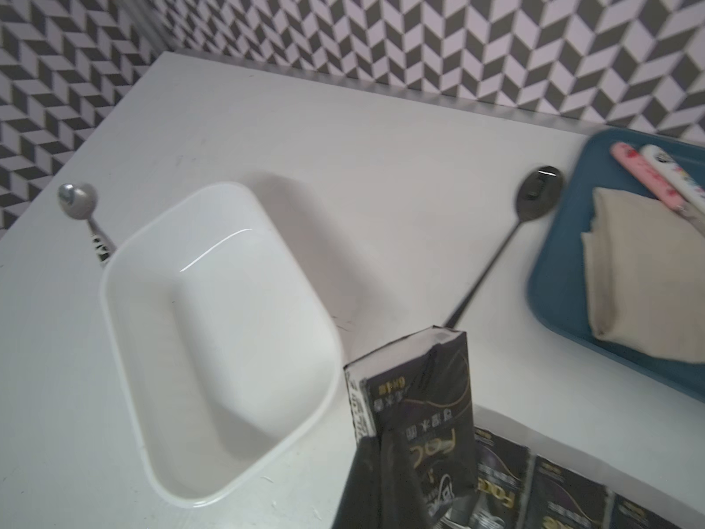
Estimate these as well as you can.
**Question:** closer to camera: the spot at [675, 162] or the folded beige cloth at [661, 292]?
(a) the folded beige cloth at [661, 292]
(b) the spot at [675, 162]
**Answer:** (a)

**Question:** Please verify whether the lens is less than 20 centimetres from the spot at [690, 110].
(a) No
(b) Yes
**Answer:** (a)

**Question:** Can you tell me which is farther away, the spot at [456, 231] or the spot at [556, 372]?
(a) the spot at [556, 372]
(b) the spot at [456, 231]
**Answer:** (b)

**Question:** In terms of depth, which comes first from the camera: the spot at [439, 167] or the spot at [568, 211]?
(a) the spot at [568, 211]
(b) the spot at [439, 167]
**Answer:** (a)

